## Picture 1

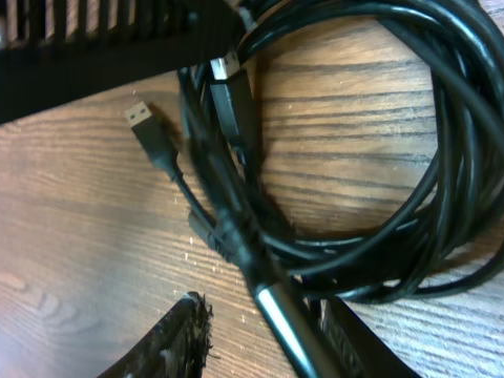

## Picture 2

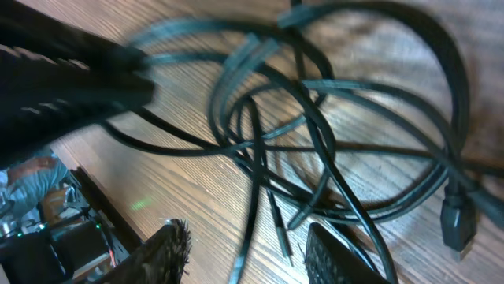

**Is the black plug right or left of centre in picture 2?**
right

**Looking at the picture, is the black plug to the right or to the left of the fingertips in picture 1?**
left

